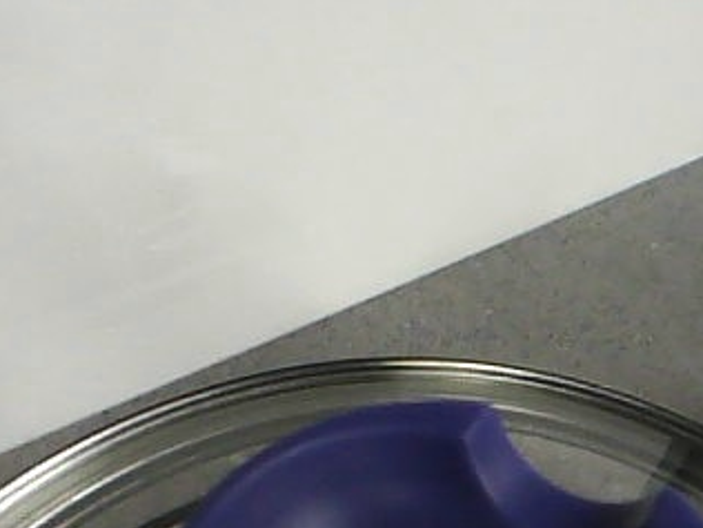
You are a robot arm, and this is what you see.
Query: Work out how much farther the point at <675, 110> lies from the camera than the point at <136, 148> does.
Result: The offset in depth of the point at <675, 110> relative to the point at <136, 148> is 0.204 m.
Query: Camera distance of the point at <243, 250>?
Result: The z-distance from the camera to the point at <243, 250> is 0.462 m.
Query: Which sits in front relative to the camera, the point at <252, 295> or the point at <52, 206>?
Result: For the point at <252, 295> versus the point at <52, 206>, closer to the camera is the point at <52, 206>.
